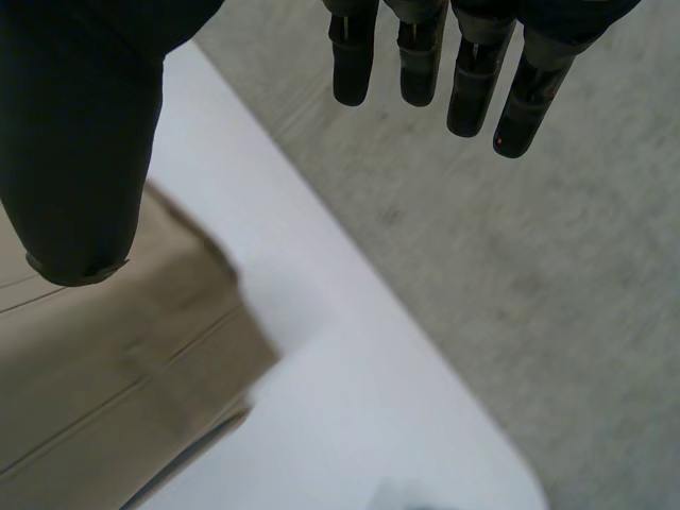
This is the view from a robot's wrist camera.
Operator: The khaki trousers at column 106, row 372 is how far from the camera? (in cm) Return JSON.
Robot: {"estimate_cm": 24.6}
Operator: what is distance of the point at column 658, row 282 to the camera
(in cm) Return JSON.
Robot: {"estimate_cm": 48.8}
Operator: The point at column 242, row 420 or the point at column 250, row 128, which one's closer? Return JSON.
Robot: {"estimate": "point at column 242, row 420"}
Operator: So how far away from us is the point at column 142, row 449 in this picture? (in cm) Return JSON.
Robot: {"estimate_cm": 23.3}
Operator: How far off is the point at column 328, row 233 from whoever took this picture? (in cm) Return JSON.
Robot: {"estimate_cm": 58.9}
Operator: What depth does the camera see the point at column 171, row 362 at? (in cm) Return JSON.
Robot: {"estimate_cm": 28.0}
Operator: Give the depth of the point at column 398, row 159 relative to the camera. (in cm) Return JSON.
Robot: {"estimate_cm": 57.8}
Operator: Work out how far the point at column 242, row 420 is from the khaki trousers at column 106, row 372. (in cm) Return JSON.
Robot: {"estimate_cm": 9.6}
